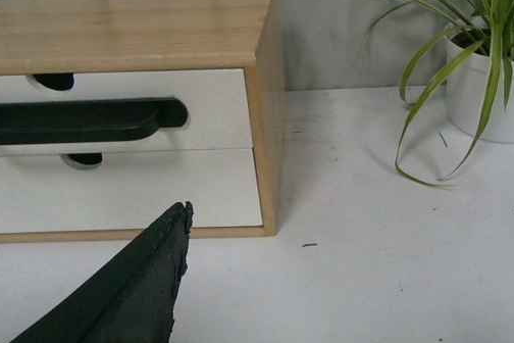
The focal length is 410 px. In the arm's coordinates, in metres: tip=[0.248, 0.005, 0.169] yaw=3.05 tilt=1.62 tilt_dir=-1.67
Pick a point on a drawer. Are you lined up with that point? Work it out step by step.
Drawer: pixel (38, 194)
Where the gripper would land if lowered vertically: below the picture
Gap right in the picture: about -0.285 m
Gap up in the picture: about 0.246 m
Picture right, in the arm's axes = (cos(yaw), sin(yaw)) = (cos(3.05), sin(3.05)) = (-0.996, 0.091)
Picture up, in the arm's axes = (-sin(yaw), cos(yaw)) = (-0.091, -0.996)
Move = gap right * picture right + gap up * picture up = -0.285 * (-0.996, 0.091) + 0.246 * (-0.091, -0.996) = (0.261, -0.271) m
Goal = tip + move = (0.248, 0.005) + (0.261, -0.271) = (0.509, -0.266) m
Length of the move = sqrt(0.261^2 + (-0.271)^2) = 0.376 m
Lined up (within 0.02 m)? 0.376 >= 0.02, so no
